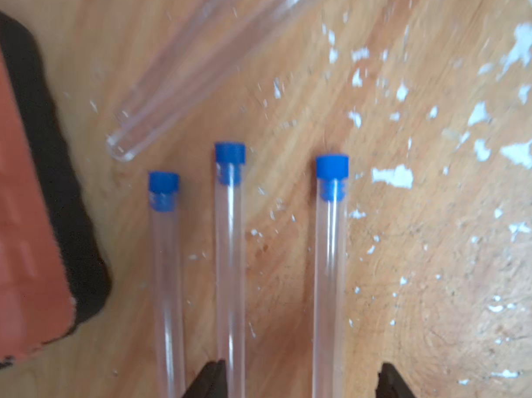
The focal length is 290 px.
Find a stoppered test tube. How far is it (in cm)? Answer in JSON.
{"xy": [228, 151], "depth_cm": 15.0}
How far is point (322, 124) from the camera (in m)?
0.15
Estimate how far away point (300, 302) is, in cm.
15.7
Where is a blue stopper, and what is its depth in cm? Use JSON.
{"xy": [164, 182], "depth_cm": 16.1}
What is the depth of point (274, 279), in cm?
16.0
